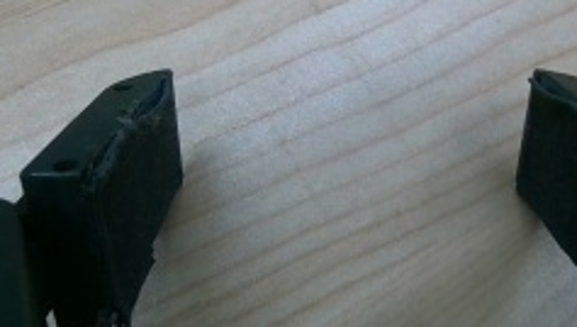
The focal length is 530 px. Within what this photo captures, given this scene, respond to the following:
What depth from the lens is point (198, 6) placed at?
0.121 m

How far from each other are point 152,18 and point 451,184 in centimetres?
7.5

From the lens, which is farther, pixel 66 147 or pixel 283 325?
pixel 283 325

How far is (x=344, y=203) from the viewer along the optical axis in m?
0.103

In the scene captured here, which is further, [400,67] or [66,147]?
[400,67]

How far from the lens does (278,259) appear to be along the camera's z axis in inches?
3.93

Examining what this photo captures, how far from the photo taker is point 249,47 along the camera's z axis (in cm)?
11.6

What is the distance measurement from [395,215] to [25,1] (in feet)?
0.317

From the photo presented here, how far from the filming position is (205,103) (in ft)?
0.367

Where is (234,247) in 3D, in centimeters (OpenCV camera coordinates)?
(-1.0, 1.6, 10.1)

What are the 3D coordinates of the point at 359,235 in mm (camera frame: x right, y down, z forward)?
(13, 13, 101)

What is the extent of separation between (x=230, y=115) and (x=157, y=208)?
0.032 m

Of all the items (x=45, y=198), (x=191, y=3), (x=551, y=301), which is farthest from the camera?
(x=191, y=3)

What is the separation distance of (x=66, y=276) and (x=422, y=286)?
0.196ft

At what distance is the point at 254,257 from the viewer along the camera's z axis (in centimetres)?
10.0

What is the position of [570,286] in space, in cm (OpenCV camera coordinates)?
(5.2, 2.3, 9.6)

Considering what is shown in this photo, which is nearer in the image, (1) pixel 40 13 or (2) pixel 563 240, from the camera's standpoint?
(2) pixel 563 240

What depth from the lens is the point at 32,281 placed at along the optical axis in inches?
2.42

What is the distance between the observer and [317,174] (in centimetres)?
10.6

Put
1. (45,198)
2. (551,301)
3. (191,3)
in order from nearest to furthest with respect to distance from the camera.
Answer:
(45,198)
(551,301)
(191,3)

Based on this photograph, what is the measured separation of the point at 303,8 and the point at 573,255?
0.076 meters

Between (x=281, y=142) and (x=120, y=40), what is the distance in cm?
4.4

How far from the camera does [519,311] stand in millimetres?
95
